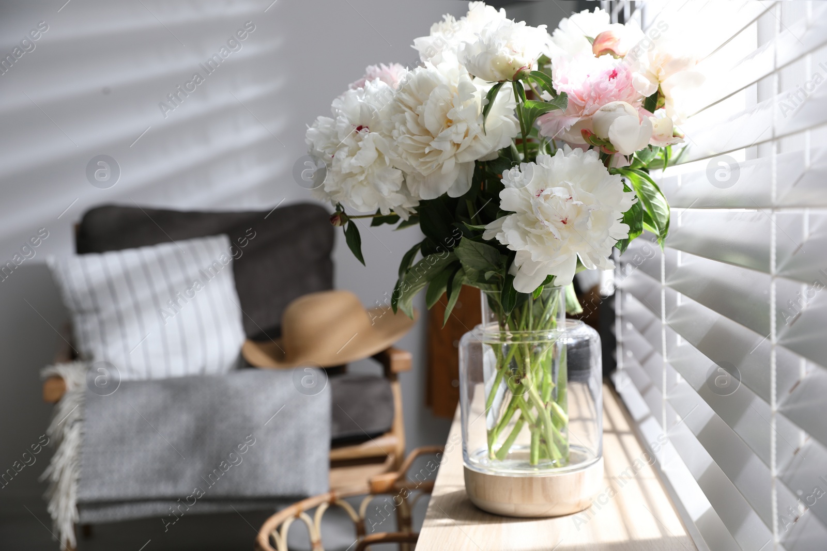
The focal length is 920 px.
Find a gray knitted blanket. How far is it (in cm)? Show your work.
Location: (201, 446)
Opposite edges: (82, 461), (327, 429)
Size in pixels = √((327 - 82)² + (461 - 429)²) = 247 px
Actual size ≈ 48.2 cm
Distance = focal length · actual size / size in pixels = 920 · 48.2 / 247 = 179.5 cm
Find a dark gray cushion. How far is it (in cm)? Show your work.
Location: (260, 280)
Opposite edges: (103, 206), (391, 394)
Size in pixels = √((391 - 103)² + (394 - 206)²) = 344 px
Actual size ≈ 85.4 cm
Distance = focal length · actual size / size in pixels = 920 · 85.4 / 344 = 228.4 cm
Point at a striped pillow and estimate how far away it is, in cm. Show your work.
Location: (155, 308)
Opposite edges: (63, 298), (240, 316)
Size in pixels = √((240 - 63)² + (316 - 298)²) = 178 px
Actual size ≈ 39.6 cm
Distance = focal length · actual size / size in pixels = 920 · 39.6 / 178 = 204.7 cm
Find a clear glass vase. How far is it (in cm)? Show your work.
Location: (530, 390)
Opposite edges: (530, 297), (532, 474)
Size in pixels = √((532 - 530)² + (474 - 297)²) = 177 px
Actual size ≈ 21.6 cm
Distance = focal length · actual size / size in pixels = 920 · 21.6 / 177 = 112.3 cm
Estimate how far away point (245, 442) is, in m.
1.789
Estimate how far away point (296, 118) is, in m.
2.532
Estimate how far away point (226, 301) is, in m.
2.145
